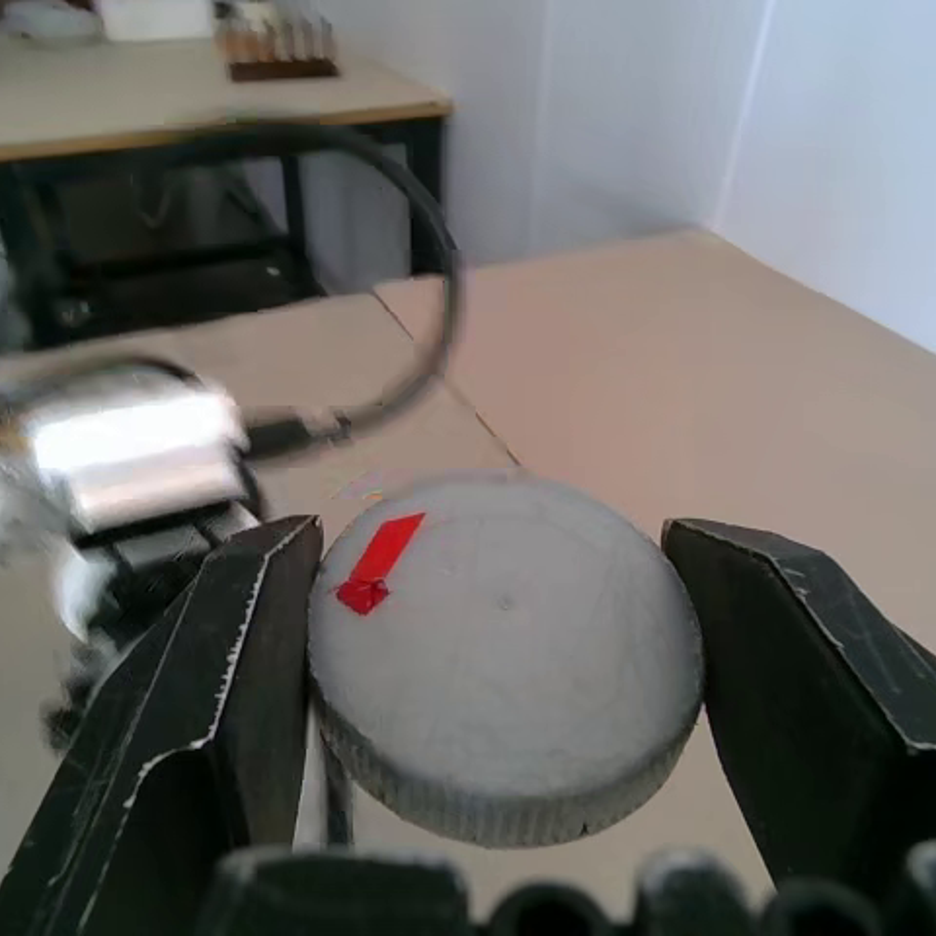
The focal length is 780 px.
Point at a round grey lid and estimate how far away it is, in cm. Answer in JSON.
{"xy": [507, 683], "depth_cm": 8.0}
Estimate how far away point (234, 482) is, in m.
0.209
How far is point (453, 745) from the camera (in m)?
0.076
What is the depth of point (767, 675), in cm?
7.5
